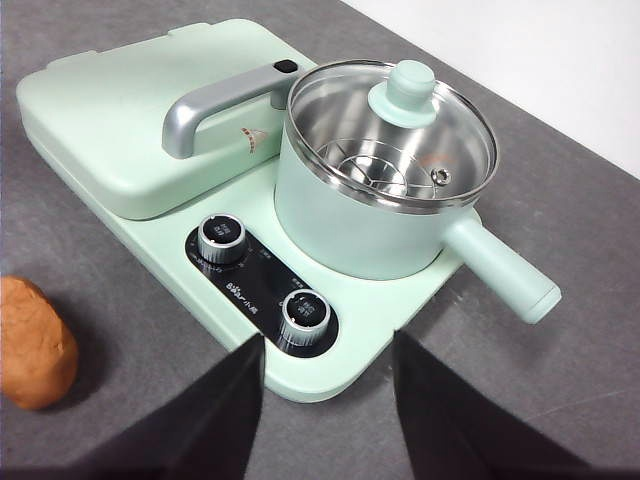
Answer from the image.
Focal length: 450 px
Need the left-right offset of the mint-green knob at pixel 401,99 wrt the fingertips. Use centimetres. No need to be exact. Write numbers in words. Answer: five centimetres right
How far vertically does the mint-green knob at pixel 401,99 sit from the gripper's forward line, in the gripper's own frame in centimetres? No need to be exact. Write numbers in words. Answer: five centimetres up
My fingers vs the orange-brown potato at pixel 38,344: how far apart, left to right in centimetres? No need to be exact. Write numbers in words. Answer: eighteen centimetres left
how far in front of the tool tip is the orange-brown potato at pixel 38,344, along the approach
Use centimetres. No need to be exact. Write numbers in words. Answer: thirteen centimetres
